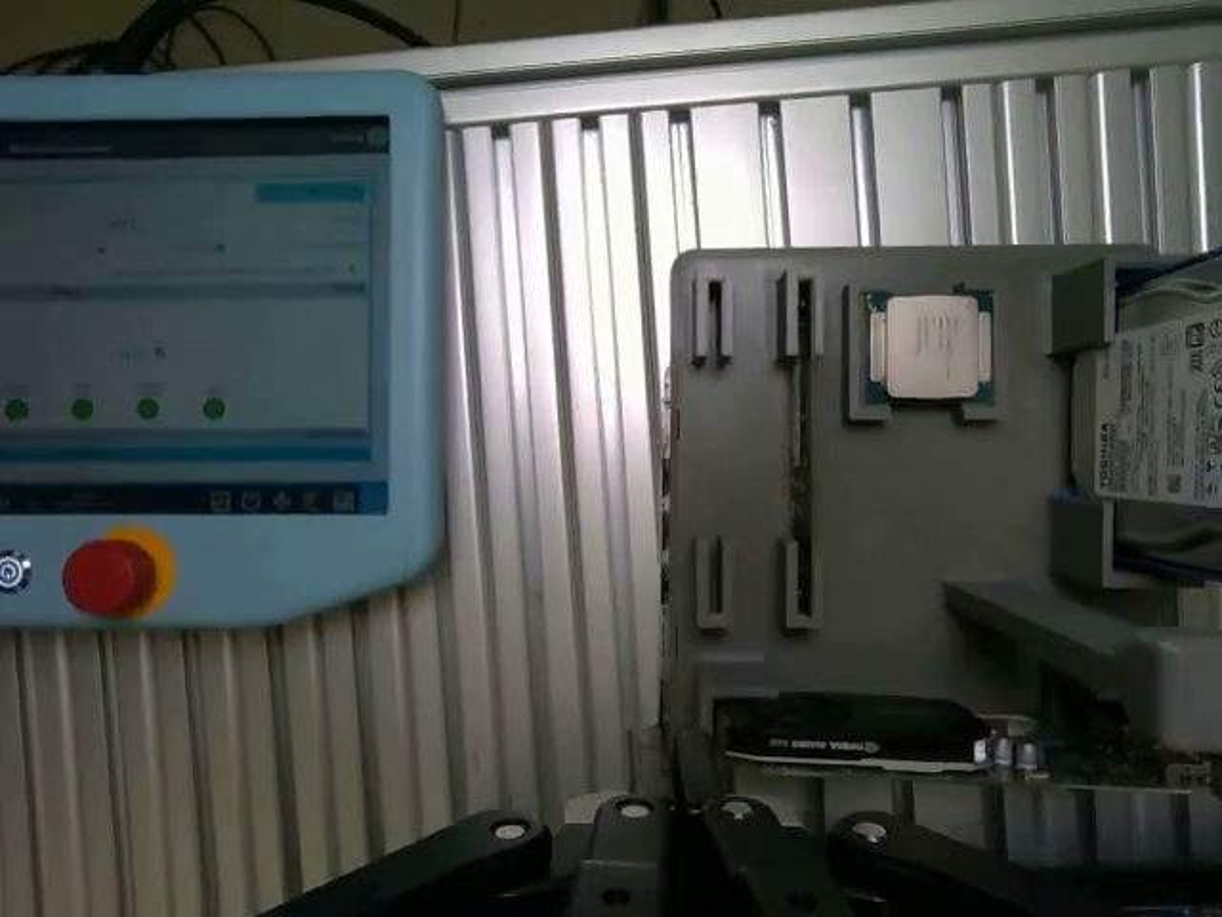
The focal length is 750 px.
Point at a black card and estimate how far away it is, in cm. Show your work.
Location: (860, 726)
Endpoints: (714, 725), (992, 739)
Apparent size = sqrt((992 - 714)**2 + (739 - 725)**2) = 278 px
Real size ~ 9.5 cm
Distance = focal length * real size / apparent size = 750 * 9.5 / 278 = 25.6 cm
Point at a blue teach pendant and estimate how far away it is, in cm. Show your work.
Location: (193, 344)
Endpoints: (221, 77), (221, 625)
Apparent size = 625 - 77 = 548 px
Real size ~ 22.5 cm
Distance = focal length * real size / apparent size = 750 * 22.5 / 548 = 30.8 cm
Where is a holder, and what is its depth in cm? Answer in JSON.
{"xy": [917, 516], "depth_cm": 32.2}
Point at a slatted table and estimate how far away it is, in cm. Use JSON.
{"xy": [556, 478], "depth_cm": 33.8}
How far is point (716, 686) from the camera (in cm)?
30.7
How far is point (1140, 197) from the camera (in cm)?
32.4
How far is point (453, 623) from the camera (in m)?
0.343
